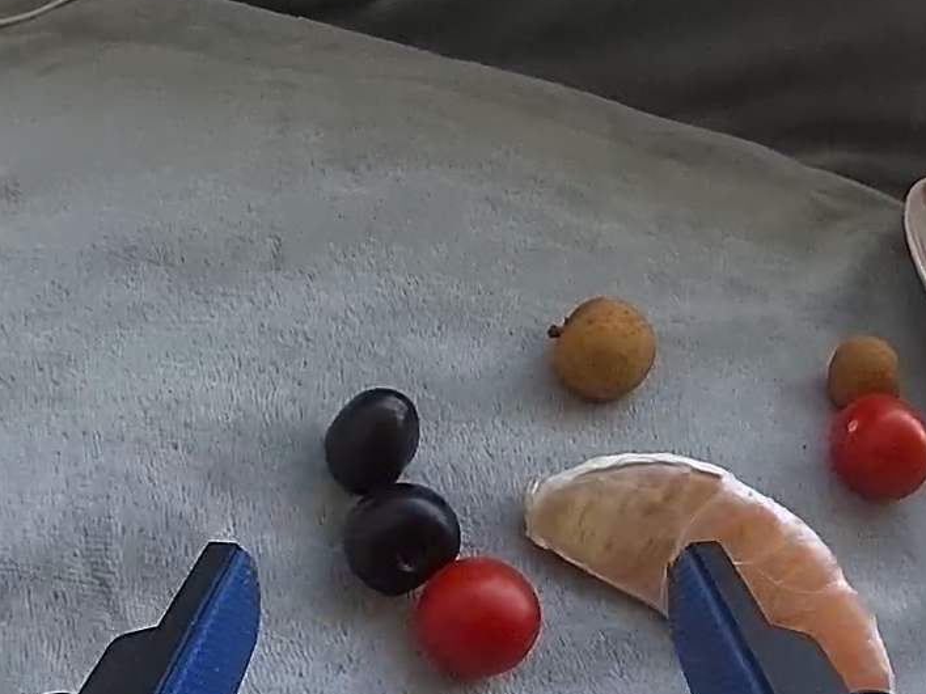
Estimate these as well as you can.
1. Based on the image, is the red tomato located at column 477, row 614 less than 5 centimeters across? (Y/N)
Y
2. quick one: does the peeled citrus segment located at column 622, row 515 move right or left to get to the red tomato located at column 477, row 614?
left
